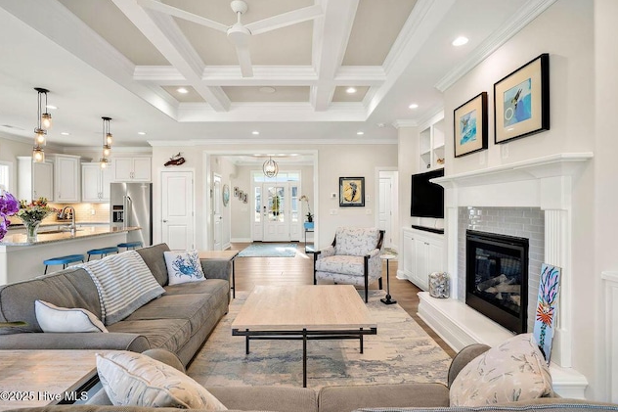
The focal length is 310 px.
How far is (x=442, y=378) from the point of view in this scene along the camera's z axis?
2280 millimetres

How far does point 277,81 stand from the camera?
3.80 meters

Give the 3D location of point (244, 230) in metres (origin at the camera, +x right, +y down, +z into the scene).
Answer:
(-2.13, 0.81, 10.38)

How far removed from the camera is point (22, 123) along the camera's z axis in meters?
5.26

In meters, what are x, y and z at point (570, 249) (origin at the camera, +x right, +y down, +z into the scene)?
(1.58, 0.26, 1.88)

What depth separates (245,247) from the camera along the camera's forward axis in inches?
362

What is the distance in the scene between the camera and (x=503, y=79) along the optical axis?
2.46 meters

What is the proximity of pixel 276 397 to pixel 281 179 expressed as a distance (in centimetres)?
925

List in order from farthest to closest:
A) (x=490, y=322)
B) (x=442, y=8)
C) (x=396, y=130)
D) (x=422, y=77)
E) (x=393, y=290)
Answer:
(x=396, y=130)
(x=393, y=290)
(x=422, y=77)
(x=490, y=322)
(x=442, y=8)

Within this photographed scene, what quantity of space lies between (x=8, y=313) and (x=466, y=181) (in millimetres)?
3421

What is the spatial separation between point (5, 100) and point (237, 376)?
4.68 meters

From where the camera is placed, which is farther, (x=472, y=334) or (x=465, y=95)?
(x=465, y=95)

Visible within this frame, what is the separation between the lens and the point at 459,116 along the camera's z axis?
3.18m

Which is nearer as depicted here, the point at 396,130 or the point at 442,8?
the point at 442,8

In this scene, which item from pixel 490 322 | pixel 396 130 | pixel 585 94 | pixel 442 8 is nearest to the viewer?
pixel 585 94

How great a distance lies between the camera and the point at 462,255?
10.6 feet

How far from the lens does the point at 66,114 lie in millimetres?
4745

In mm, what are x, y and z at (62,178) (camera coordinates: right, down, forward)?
(-5377, -596, 6809)

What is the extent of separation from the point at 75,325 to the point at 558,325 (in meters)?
2.77

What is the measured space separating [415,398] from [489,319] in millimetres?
1822

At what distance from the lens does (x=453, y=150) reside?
11.1 feet

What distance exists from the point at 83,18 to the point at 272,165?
15.5ft

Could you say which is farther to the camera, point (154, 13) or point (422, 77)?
point (422, 77)
